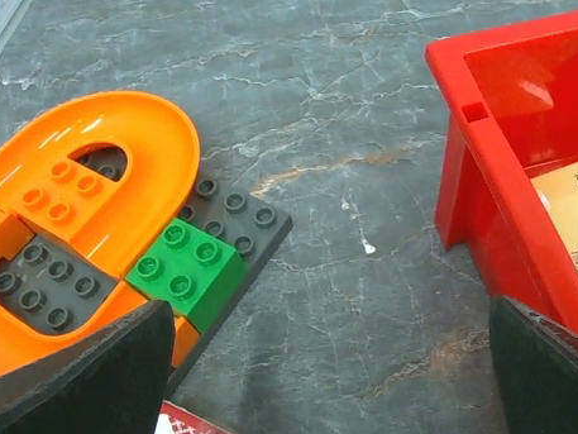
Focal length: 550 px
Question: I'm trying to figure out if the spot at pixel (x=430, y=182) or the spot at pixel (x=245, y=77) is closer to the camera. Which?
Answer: The spot at pixel (x=430, y=182), by the look of it.

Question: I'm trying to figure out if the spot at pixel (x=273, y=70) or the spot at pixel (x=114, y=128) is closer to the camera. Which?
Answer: The spot at pixel (x=114, y=128), by the look of it.

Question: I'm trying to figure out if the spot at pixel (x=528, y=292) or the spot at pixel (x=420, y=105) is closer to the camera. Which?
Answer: The spot at pixel (x=528, y=292), by the look of it.

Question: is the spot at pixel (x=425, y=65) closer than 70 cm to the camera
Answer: yes

